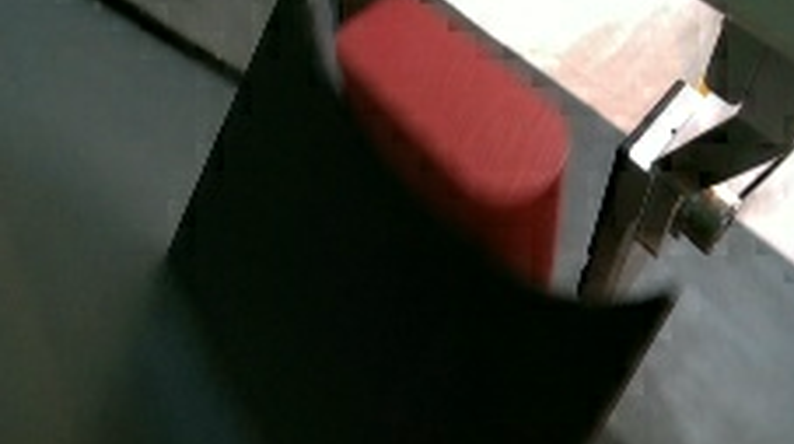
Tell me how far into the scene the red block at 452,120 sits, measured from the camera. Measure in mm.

It's roughly 117 mm from the lens.

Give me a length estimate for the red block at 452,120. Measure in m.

That's around 0.064 m.

